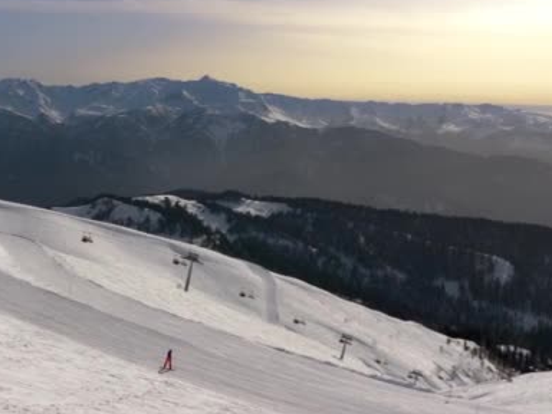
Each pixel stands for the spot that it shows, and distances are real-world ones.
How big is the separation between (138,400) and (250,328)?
3634 cm

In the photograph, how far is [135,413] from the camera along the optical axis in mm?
28107

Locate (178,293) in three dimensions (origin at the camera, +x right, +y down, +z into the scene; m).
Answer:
(-12.40, 11.10, 71.95)

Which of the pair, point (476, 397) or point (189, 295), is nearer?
point (476, 397)

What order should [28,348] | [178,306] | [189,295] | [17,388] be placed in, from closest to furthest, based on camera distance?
[17,388] < [28,348] < [178,306] < [189,295]

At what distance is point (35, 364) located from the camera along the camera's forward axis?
3191 cm

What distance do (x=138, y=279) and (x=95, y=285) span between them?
47.7 feet

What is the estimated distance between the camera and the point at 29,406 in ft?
84.8

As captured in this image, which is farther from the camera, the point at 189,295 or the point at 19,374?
the point at 189,295

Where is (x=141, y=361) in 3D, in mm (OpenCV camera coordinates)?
(-8927, 10262, 37268)

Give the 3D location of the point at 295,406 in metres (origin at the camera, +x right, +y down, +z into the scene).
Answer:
(1.11, 12.08, 35.09)

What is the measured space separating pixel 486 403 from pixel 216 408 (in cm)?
2450

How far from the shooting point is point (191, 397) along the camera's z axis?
3215 centimetres

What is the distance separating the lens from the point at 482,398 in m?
48.9

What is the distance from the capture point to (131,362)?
3661cm

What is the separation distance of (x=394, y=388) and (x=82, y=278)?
105 ft

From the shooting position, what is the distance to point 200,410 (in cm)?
3033

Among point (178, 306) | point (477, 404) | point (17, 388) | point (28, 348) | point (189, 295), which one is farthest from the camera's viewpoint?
point (189, 295)

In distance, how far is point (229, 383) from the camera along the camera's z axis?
121 feet

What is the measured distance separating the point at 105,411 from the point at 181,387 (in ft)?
22.5

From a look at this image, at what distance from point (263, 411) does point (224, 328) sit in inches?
979

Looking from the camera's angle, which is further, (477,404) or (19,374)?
(477,404)

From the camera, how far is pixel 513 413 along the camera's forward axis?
3875 centimetres
